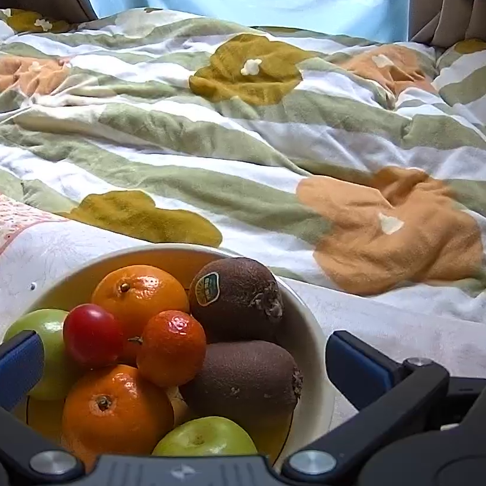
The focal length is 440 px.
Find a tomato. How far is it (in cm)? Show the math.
Pixel: (93, 340)
Opposite edges: (88, 304), (98, 367)
Size in pixels = √((98 − 88)² + (367 − 304)²) = 64 px
Real size ≈ 3.3 cm
Depth = focal length × real size / size in pixels = 440 × 3.3 / 64 = 22.7 cm
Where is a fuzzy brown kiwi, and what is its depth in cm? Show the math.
Pixel: (235, 297)
Opposite edges: (189, 299), (281, 298)
Size in pixels = √((281 − 189)² + (299 − 298)²) = 92 px
Real size ≈ 5.3 cm
Depth = focal length × real size / size in pixels = 440 × 5.3 / 92 = 25.3 cm
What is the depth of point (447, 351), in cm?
24.3
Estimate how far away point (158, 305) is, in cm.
24.3
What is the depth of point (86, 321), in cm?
21.8
